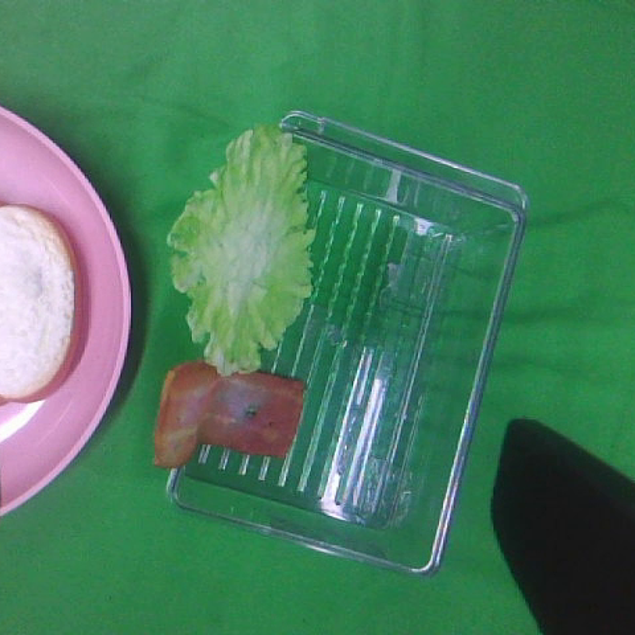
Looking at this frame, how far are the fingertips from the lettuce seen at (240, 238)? roughly 181 mm
